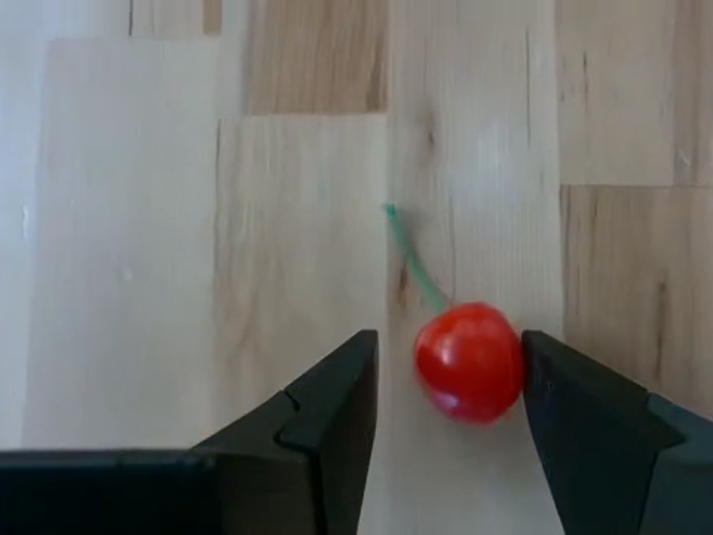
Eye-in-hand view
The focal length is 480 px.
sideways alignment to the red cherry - Right by 0.001 m
